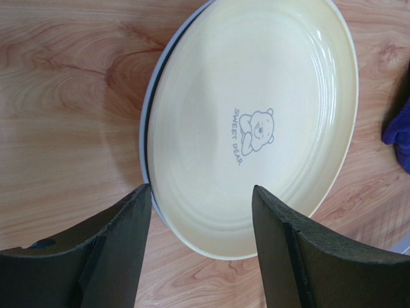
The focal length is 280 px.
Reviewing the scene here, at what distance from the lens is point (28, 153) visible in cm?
15.0

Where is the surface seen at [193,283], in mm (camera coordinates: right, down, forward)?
(-10, 116, 246)

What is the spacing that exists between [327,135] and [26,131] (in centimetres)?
23.6

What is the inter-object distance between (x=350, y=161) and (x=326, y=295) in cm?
31.5

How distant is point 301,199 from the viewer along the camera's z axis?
0.260 m

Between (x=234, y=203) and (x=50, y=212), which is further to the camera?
(x=234, y=203)

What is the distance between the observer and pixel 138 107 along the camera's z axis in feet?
0.580

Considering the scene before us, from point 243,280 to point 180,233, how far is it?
0.489 feet

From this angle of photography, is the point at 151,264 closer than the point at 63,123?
No

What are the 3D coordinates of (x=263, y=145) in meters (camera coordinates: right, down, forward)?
(0.047, -0.007, 0.227)

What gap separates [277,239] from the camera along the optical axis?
0.094 meters

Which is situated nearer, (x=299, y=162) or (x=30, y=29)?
(x=30, y=29)

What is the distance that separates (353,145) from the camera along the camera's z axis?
33.2 centimetres

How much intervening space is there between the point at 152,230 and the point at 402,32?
35.6cm

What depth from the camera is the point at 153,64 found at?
175 mm

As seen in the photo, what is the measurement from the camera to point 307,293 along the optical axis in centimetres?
6.8

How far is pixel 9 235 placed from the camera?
6.12 inches
